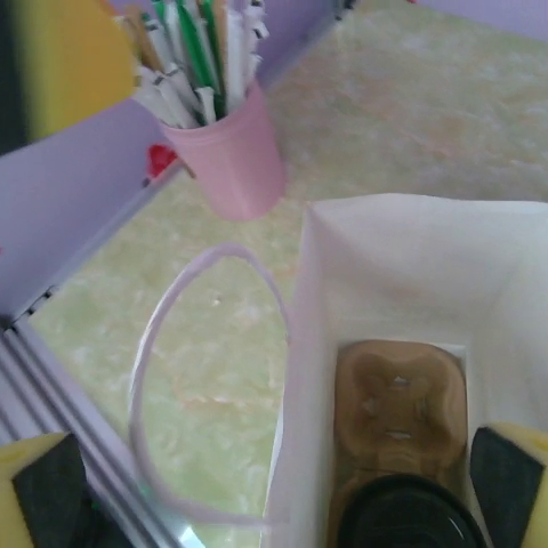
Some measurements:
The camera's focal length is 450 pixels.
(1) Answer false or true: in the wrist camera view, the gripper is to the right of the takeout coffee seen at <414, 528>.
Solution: False.
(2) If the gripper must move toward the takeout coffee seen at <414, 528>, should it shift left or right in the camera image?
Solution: Right.
